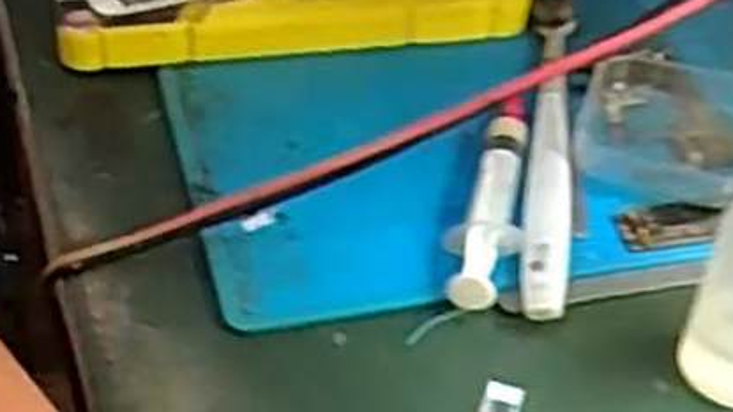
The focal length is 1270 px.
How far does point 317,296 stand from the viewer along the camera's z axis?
0.413 m

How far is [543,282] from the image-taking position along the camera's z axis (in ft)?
1.357

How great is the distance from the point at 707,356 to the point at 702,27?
6.87 inches

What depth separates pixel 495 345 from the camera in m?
0.406

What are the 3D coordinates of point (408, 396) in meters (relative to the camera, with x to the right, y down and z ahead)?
(0.013, 0.058, 0.390)

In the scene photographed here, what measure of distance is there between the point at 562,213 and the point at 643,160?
4.3cm

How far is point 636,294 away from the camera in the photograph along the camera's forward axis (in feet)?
1.402

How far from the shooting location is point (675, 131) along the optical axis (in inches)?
18.76

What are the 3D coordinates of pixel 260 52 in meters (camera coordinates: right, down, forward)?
(-0.042, -0.062, 0.509)

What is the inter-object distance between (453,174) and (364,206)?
1.28 inches

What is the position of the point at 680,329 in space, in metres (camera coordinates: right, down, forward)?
(0.098, 0.039, 0.410)

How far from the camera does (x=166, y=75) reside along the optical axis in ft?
1.631

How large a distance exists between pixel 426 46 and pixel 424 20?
1.2 cm

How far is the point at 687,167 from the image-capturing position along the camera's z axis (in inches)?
18.16

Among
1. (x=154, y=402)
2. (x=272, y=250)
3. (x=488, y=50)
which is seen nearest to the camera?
(x=154, y=402)

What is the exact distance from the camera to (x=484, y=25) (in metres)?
0.518

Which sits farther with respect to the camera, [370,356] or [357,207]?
[357,207]

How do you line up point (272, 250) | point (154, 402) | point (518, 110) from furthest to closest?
point (518, 110) → point (272, 250) → point (154, 402)

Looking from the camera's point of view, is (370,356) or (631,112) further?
(631,112)

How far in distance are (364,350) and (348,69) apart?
0.492 feet

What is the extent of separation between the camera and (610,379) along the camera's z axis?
0.396m

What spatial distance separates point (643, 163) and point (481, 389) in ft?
0.391

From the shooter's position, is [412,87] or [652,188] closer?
[652,188]
